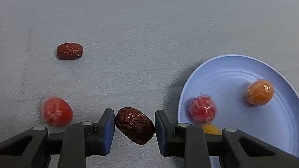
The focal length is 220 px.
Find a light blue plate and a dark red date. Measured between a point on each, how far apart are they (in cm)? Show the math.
Light blue plate: at (286, 124), depth ≈ 25.4 cm
Dark red date: at (134, 125), depth ≈ 14.7 cm
Offset in the image plane ≈ 22.5 cm
Depth offset = 25.4 - 14.7 = 10.7 cm
Straight-line distance = √(offset in the image plane² + depth offset²) = √(22.5² + 10.7²) = 24.9 cm
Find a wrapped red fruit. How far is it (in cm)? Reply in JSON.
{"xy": [56, 111], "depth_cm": 21.3}
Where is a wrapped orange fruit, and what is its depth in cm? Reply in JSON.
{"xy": [259, 92], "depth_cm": 25.3}
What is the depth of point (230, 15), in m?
0.380
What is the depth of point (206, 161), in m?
0.070
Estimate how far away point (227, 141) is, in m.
0.084
